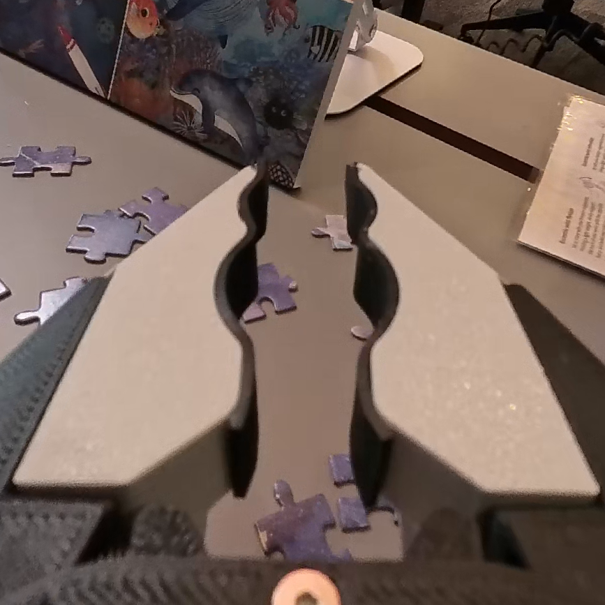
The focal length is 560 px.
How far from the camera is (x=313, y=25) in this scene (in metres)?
0.290

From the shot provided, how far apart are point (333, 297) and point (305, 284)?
0.016 meters

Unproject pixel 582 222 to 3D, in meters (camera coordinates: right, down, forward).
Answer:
(0.175, -0.053, 0.342)

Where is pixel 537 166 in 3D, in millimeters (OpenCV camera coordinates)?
(166, -98, 382)

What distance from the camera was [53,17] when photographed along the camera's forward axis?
1.209 feet

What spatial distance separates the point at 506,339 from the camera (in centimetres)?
8.4

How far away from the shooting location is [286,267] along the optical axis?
294 mm

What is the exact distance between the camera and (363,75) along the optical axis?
16.99 inches

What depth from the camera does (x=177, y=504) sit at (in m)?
0.072

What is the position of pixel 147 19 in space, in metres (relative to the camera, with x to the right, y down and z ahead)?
(-0.098, -0.183, 0.336)

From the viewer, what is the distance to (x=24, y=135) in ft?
1.118

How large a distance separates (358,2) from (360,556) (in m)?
0.254

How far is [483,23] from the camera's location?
2.005 m

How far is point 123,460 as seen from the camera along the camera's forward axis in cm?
7.0
